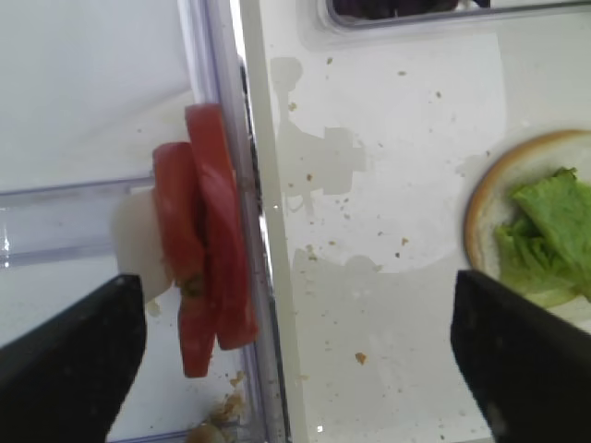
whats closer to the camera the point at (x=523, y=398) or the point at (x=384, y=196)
point at (x=523, y=398)
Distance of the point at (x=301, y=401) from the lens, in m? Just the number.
0.238
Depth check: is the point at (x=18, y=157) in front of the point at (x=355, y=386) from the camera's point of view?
yes
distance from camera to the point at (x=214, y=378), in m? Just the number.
0.234
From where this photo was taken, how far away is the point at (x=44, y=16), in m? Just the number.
0.184
